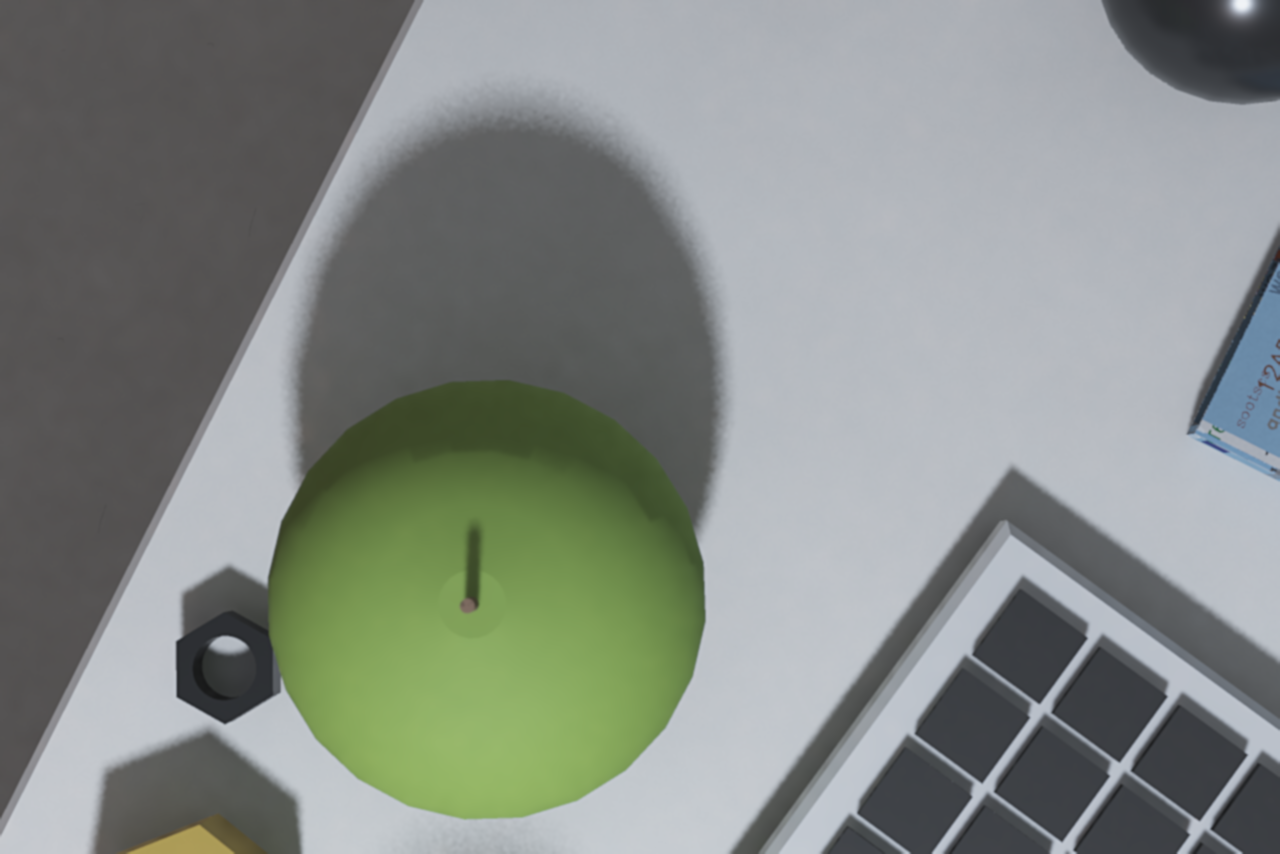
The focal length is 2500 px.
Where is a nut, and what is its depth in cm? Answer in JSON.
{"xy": [196, 682], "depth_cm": 49.4}
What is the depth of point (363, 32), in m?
1.279
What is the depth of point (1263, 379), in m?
0.493
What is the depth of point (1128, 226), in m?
0.504
